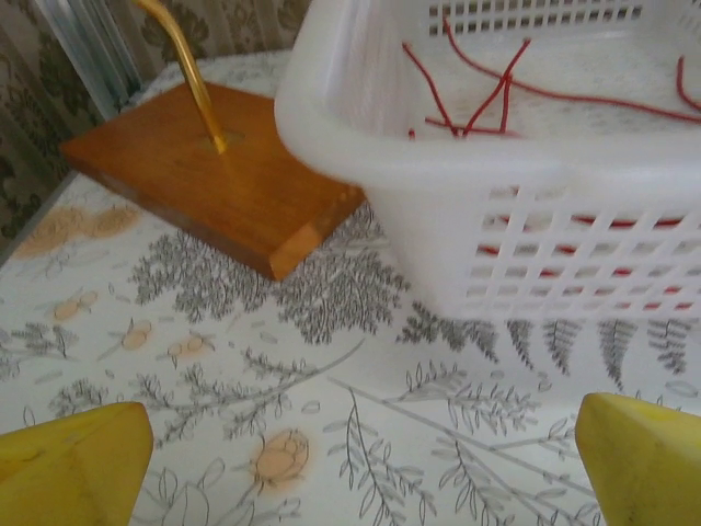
> Work out how far the spot at (252, 282) is from the camera's viewpoint.
about 20.9cm
> Work out how far the spot at (48, 136) is from the camera's viewpoint.
about 37.5cm
> Work out how far the spot at (532, 336) is from the camera's viewpoint.
about 17.0cm
> Work out how far the spot at (456, 491) is from the camera's viewpoint.
about 13.6cm
